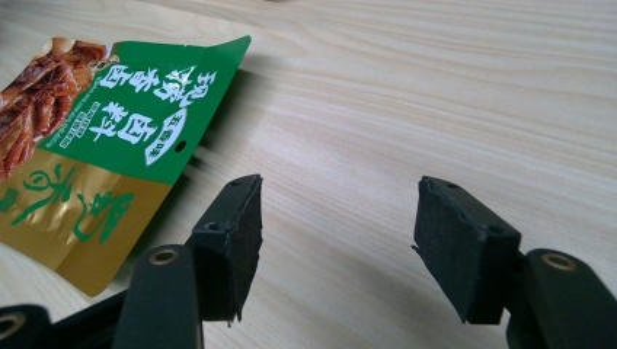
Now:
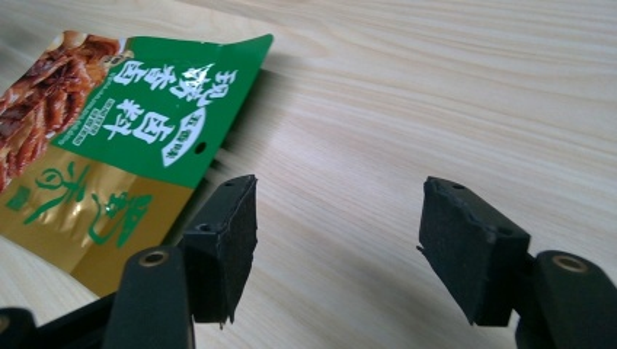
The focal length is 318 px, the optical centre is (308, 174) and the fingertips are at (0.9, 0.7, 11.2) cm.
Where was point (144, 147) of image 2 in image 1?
[129, 148]
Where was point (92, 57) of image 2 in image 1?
[79, 62]
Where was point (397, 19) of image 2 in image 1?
[374, 19]
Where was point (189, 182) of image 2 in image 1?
[169, 179]
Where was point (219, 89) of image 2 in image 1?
[199, 90]
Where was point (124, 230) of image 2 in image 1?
[106, 227]
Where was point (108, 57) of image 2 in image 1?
[95, 62]
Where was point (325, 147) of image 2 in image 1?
[301, 143]
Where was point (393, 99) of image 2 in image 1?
[367, 96]
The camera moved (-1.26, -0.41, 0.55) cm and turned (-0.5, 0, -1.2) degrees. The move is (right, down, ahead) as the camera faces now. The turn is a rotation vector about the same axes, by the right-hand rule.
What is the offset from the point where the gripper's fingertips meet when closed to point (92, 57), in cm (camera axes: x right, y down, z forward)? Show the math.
Match in image 1: (79, 62)
Lens distortion: small
Without the rotation = (79, 62) rotated by (0.5, 0, 1.2) degrees = (81, 54)
Parallax in x = 81 - 92 = -11 px
Pixels from centre = 81 - 308 = -227 px
Depth = (focal length × move right - pixels from centre × move ahead) / parallax = (318 × (-1.26) - (-227) × 0.55) / (-11) = (-400.68 - (-124.85)) / (-11) = -275.83 / (-11) = 25.1 cm
Right of the camera ≈ -17.3 cm
Down from the camera ≈ -9.4 cm
From the fingertips = (right, down, depth) - fingertips = (-17.3, -9.4, 25.1) - (0.9, 0.7, 11.2) = (-18.2, -10.1, 13.9) cm
Between the fingers? no
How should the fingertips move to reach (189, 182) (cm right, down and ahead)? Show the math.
Match in image 1: (169, 179)
Lens distortion: small
Without the rotation = (169, 179) rotated by (0.5, 0, 1.2) degrees = (169, 173)
Parallax in x = 169 - 189 = -20 px
Pixels from centre = 169 - 308 = -139 px
Depth = (focal length × move right - pixels from centre × move ahead) / parallax = (318 × (-1.26) - (-139) × 0.55) / (-20) = (-400.68 - (-76.45)) / (-20) = -324.23 / (-20) = 16.2 cm
Right of the camera = (x - centre x) × depth / focal length = (189 - 308) × 16.2 / 318 = -6.1 cm
Down from the camera = (y - centre y) × depth / focal length = (182 - 174) × 16.2 / 318 = 0.4 cm
From the fingertips = (right, down, depth) - fingertips = (-6.1, 0.4, 16.2) - (0.9, 0.7, 11.2) = (-7.0, -0.3, 5.0) cm
Between the fingers? no
